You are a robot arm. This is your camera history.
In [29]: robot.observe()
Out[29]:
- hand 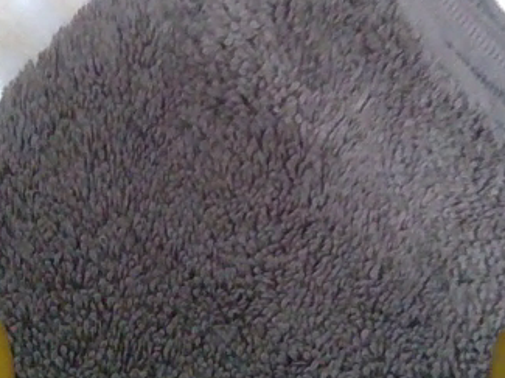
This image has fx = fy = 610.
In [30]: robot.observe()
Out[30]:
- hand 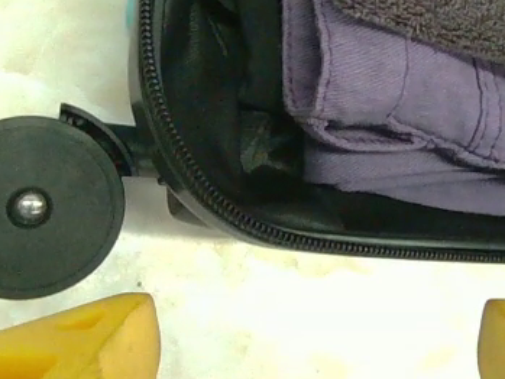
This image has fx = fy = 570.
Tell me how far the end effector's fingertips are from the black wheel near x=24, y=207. Approximately 123 mm.
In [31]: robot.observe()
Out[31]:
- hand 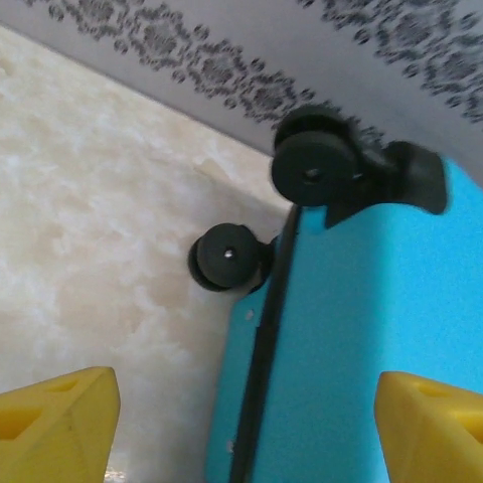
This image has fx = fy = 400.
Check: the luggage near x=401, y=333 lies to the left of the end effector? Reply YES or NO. NO.
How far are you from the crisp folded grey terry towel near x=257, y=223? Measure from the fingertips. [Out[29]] Approximately 53 mm.
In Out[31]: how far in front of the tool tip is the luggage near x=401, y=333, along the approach Approximately 81 mm.
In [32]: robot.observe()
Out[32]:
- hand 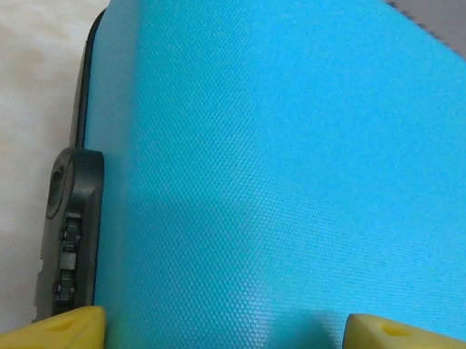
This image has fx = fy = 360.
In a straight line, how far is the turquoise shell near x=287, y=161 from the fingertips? Approximately 54 mm.
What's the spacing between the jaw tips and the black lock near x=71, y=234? Approximately 55 mm.
